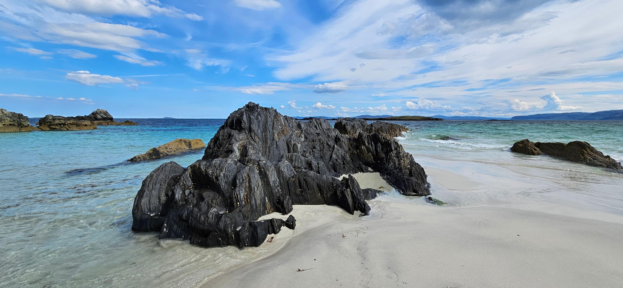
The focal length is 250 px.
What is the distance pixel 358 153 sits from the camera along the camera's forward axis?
1049cm

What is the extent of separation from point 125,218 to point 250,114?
5.46 meters

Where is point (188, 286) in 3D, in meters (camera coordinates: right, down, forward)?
(-1.63, 1.89, 3.33)

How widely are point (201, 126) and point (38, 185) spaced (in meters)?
61.8

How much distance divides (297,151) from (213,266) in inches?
259

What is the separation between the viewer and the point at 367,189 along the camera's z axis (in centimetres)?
696

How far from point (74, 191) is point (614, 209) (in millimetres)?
14522

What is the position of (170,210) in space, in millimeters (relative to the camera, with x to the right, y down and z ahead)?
(-2826, 1329, 5023)

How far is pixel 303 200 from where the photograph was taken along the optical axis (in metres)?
6.09

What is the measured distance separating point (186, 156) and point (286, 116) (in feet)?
26.1

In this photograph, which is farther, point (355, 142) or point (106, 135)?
point (106, 135)

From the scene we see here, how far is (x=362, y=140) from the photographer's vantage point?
1073 cm

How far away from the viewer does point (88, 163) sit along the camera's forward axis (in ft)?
41.1

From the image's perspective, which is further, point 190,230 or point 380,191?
point 380,191

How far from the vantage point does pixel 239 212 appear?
4680 mm

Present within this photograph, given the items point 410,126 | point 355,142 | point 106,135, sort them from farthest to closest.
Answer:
point 410,126
point 106,135
point 355,142

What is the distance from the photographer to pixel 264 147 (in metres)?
9.84

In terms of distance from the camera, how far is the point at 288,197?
5703 millimetres

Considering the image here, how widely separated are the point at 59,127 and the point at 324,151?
171 ft

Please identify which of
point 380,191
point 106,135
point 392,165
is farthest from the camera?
point 106,135

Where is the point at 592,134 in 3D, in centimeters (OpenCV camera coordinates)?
(3222, -109, 2881)

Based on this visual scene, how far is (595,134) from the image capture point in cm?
2859

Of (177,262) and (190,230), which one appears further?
(190,230)
